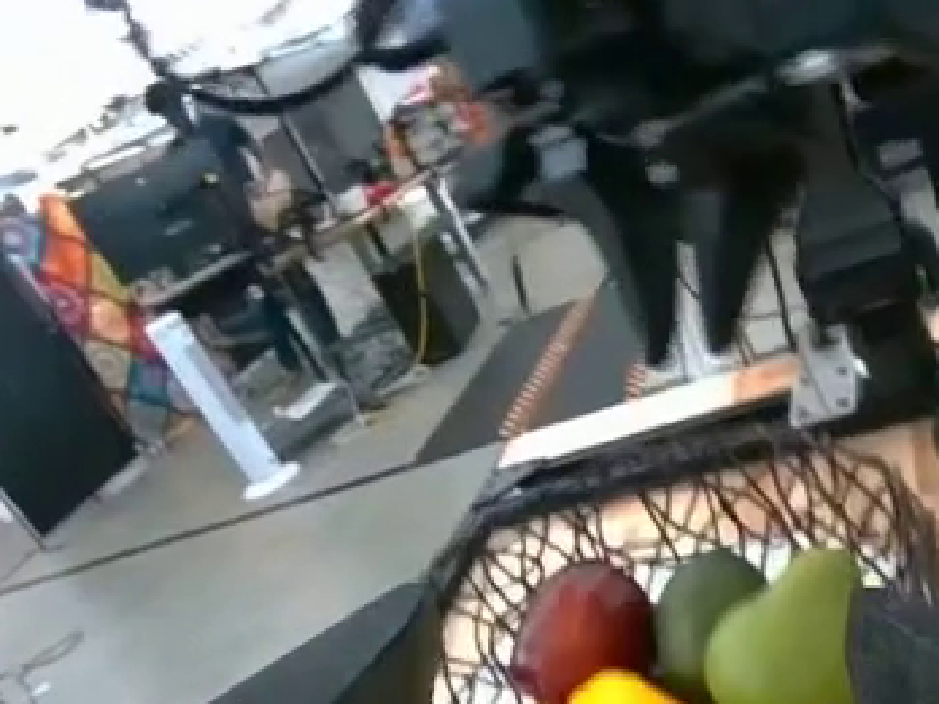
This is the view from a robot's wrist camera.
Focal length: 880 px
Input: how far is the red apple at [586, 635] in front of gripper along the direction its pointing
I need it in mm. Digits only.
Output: 304
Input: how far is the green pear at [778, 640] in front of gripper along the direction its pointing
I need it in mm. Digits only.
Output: 219
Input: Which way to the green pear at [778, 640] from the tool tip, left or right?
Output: right
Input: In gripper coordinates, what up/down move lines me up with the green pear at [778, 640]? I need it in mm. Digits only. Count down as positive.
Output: 135
